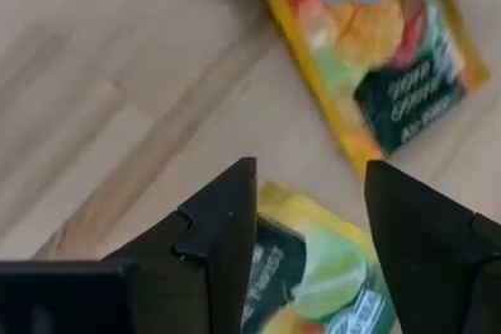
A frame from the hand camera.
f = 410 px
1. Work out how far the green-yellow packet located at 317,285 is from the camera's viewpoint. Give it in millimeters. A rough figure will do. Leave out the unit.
137
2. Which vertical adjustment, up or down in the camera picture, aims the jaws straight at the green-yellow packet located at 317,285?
down
